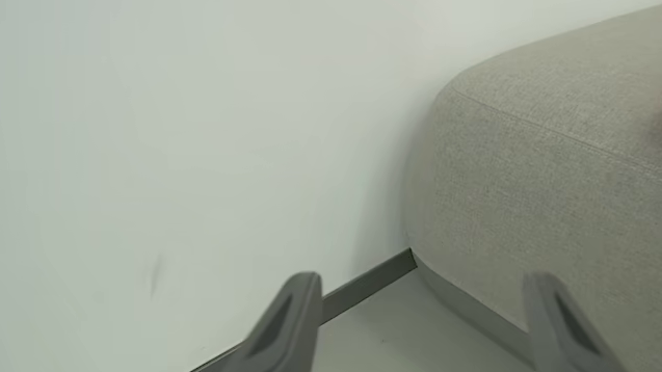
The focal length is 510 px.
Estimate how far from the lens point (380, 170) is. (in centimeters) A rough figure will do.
Roughly 65 cm.
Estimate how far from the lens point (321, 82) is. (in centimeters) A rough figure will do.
Roughly 54 cm.
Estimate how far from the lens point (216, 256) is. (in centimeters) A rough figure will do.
Roughly 56 cm.
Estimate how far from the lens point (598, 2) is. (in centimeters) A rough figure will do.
Roughly 77 cm.
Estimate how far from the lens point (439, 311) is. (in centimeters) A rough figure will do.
Roughly 72 cm.
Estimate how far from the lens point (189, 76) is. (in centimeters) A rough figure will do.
Roughly 46 cm.
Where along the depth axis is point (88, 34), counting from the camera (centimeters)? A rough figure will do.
Looks like 40 cm.
